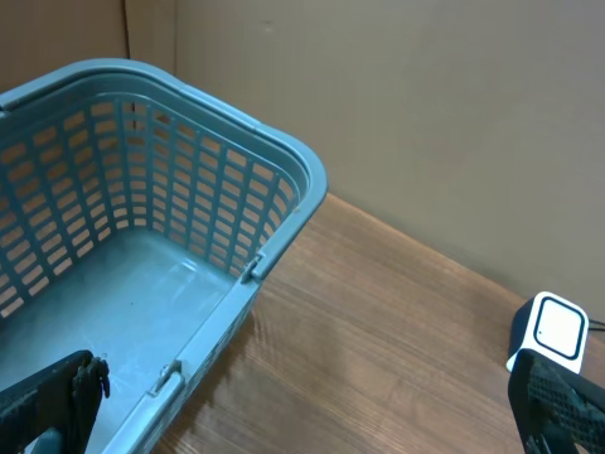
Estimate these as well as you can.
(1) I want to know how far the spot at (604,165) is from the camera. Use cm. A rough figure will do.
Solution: I'd estimate 57 centimetres.
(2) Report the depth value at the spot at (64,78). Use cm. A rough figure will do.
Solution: It's roughly 41 centimetres from the lens.
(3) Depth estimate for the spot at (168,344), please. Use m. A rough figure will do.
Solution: I'd say 0.52 metres.
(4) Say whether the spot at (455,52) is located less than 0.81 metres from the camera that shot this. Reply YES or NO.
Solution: YES
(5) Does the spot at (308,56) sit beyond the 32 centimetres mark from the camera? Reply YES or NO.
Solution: YES
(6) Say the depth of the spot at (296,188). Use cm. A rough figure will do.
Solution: The spot at (296,188) sits about 43 centimetres away.
